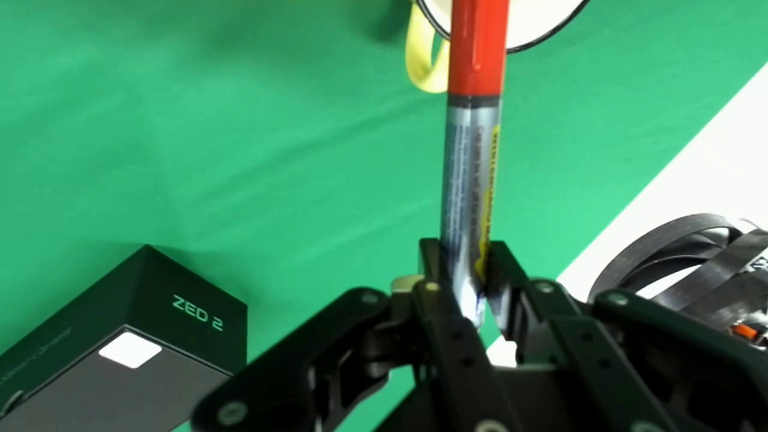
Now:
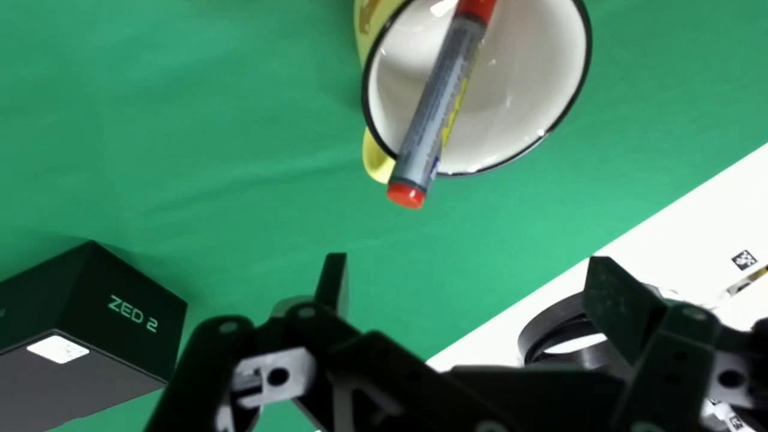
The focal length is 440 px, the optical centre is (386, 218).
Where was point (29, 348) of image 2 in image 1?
[101, 352]
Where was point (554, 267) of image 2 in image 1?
[615, 204]
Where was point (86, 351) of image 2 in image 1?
[159, 349]
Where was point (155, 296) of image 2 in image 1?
[215, 297]
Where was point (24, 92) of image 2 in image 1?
[66, 76]
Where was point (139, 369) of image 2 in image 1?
[213, 367]
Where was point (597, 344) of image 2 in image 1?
[678, 282]
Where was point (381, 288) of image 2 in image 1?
hidden
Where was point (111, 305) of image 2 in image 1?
[175, 303]
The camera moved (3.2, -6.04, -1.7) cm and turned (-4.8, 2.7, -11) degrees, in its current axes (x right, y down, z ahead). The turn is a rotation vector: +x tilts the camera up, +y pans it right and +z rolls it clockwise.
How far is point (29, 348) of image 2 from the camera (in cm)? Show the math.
Same point in image 1: (101, 352)
Lens distortion: small
With the camera's turn undone = (101, 352) rotated by (4.8, -2.7, 11) degrees = (58, 257)
Shift in y = 257 - 348 = -91 px
Pixels from centre = 257 - 218 = 39 px
Depth = (focal length * move down - pixels from centre * move ahead) / shift = (440 * (-6.04) - 39 * (-1.7)) / (-91) = (-2657.6 - (-66.3)) / (-91) = -2591.3 / (-91) = 28.5 cm
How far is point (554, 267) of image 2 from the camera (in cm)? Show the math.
Same point in image 1: (615, 204)
Lens distortion: small
With the camera's turn undone = (615, 204) rotated by (4.8, -2.7, 11) degrees = (592, 209)
Shift in y = 209 - 267 = -58 px
Pixels from centre = 209 - 218 = -9 px
Depth = (focal length * move down - pixels from centre * move ahead) / shift = (440 * (-6.04) - (-9) * (-1.7)) / (-58) = (-2657.6 - 15.3) / (-58) = -2672.9 / (-58) = 46.1 cm
